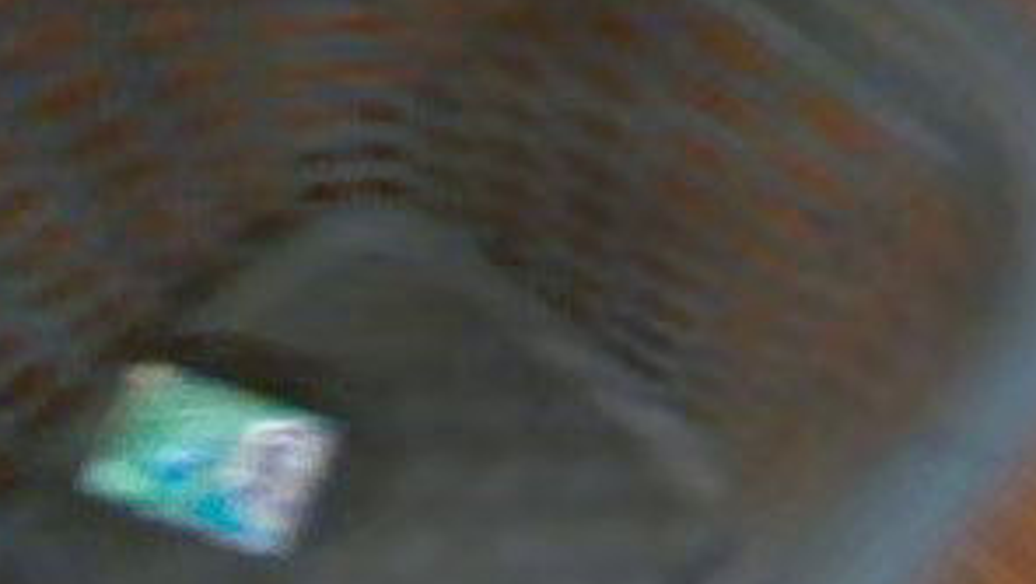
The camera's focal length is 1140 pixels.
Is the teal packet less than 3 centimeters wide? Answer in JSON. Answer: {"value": false}
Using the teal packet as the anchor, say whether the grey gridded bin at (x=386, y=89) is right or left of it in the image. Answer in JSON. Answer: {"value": "right"}
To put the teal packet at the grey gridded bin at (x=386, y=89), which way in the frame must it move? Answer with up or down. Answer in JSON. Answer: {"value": "up"}
